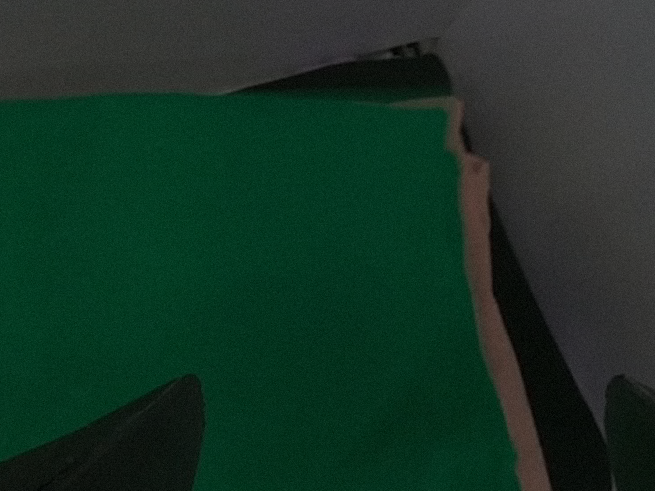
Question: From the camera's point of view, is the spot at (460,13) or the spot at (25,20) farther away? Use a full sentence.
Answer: Comparing the spot at (460,13) and the spot at (25,20), the more distant object is the spot at (460,13).

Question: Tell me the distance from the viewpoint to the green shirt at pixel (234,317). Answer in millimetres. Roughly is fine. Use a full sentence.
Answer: The distance from the camera to the green shirt at pixel (234,317) comes out to 260mm.

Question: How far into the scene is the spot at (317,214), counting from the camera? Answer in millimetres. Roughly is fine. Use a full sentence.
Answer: In camera coordinates, the spot at (317,214) has a depth of 281mm.

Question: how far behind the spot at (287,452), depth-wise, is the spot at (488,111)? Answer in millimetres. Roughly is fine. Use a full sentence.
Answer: From the camera, the spot at (488,111) is more distant than the spot at (287,452) by 120mm.

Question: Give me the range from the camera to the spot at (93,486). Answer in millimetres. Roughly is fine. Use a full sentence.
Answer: Measured from the camera, the spot at (93,486) is 99mm away.

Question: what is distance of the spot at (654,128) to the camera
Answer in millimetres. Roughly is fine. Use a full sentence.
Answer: The z-distance from the camera to the spot at (654,128) is 263mm.

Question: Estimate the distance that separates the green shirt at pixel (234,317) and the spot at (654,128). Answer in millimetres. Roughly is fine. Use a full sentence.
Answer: The vector from the green shirt at pixel (234,317) to the spot at (654,128) has a length of 175mm.

